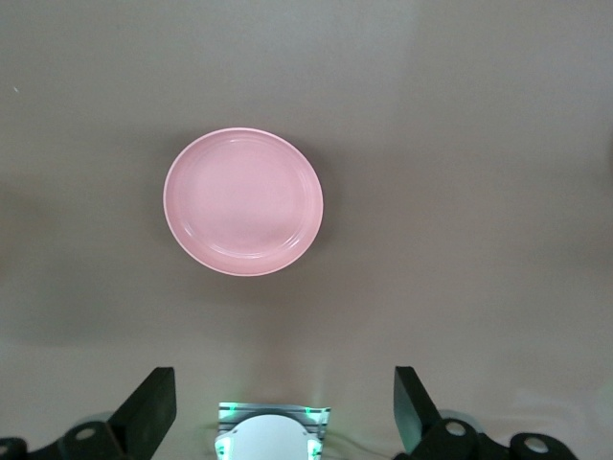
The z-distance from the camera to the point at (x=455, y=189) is 50.0 cm.
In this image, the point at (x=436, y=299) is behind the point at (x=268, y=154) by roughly 11.6 cm.
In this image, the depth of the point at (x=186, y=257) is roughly 51.2 cm.
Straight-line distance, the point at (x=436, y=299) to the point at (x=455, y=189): 17.8 cm.
